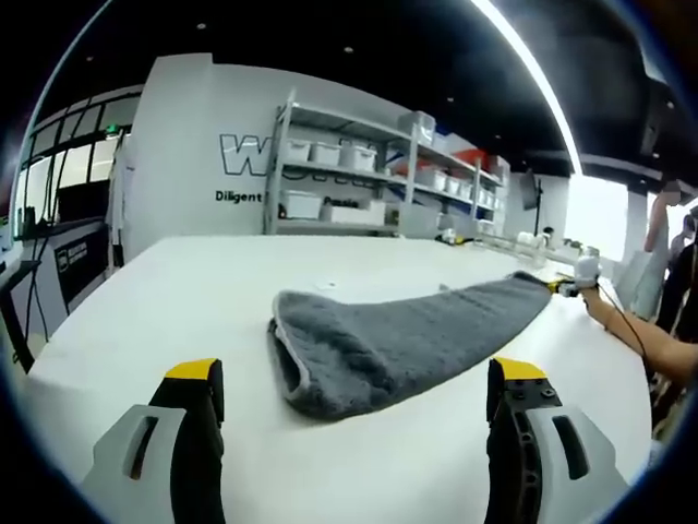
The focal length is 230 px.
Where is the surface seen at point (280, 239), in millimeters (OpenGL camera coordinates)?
(-287, 85, -870)

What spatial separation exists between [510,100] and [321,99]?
2.645 m

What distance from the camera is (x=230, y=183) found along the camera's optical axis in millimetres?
2149

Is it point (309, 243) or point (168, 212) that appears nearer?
point (309, 243)

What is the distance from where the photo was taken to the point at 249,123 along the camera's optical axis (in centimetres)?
205.0

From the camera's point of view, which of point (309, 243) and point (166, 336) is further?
point (309, 243)

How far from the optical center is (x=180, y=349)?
7.10 inches

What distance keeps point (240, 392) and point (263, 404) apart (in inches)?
0.95

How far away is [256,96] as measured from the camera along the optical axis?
6.488 feet

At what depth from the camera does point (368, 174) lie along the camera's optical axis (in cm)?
227.5

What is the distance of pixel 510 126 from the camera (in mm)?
2791

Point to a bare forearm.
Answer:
(644, 344)

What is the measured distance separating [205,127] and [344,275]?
2488 millimetres

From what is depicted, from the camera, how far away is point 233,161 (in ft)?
6.870

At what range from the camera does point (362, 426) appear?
0.466 feet

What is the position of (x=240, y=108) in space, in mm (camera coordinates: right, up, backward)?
(-1266, 1694, -1933)

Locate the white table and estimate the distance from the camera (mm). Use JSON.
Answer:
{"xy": [164, 294], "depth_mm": 284}

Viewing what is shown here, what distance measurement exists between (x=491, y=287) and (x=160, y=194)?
271.4 cm

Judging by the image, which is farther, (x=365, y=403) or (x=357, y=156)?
(x=357, y=156)
